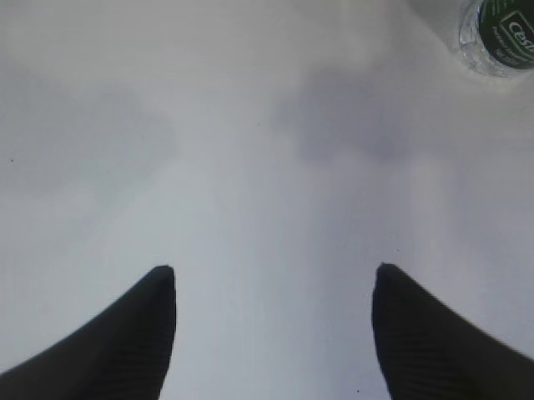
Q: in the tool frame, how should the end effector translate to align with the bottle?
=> right 13.4 cm and up 7.3 cm
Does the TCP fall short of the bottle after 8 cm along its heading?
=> yes
